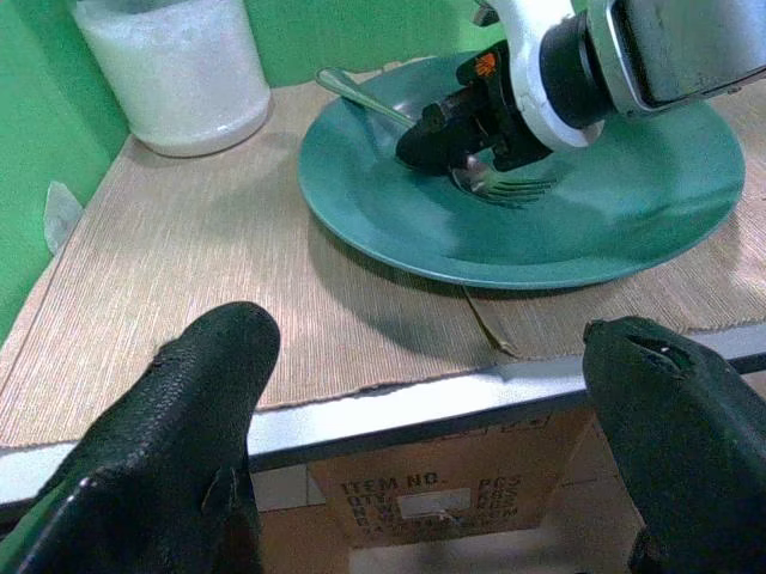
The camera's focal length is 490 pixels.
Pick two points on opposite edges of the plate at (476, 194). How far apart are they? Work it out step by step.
Real size ≈ 20.8 cm
Edges: (303, 193), (738, 197)
Size in the image = sqrt((738 - 303)^2 + (197 - 193)^2) = 435 px
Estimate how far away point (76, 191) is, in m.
0.31
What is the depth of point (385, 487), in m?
0.60
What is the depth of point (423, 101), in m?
0.34
